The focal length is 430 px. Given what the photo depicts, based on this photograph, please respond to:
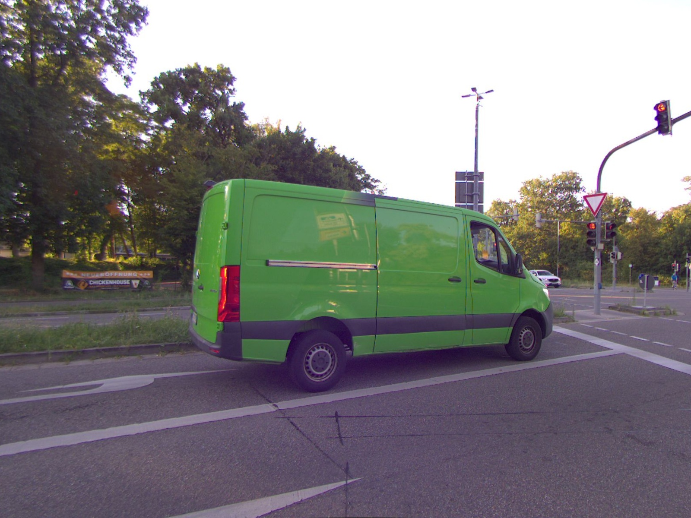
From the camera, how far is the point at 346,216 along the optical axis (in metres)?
5.20

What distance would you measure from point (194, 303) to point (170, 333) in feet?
8.47

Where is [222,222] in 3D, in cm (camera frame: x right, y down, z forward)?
(-128, -37, 450)

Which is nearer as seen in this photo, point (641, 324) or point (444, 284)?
point (444, 284)

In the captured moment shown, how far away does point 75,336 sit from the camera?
266 inches

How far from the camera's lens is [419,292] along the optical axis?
18.6ft

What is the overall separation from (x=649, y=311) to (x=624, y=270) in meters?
53.9

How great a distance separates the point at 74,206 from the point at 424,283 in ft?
70.6

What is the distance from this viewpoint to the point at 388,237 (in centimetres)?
547

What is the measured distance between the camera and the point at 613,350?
7.24 meters

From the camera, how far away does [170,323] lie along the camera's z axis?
24.3 ft

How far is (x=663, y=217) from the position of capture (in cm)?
6610

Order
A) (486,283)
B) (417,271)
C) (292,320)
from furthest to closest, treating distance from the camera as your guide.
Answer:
(486,283) > (417,271) > (292,320)

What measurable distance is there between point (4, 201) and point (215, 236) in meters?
16.9

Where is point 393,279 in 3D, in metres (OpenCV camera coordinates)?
(0.62, 0.25, 5.44)

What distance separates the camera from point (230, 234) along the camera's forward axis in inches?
179

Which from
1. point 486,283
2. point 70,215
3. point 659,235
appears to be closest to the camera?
point 486,283

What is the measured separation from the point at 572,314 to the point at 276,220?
11458 millimetres

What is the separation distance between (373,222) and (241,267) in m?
1.77

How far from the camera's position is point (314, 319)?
5175 millimetres

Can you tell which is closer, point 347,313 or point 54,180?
point 347,313

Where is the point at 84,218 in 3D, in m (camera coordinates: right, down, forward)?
(-13.04, -1.95, 21.95)

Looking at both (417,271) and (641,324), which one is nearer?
(417,271)
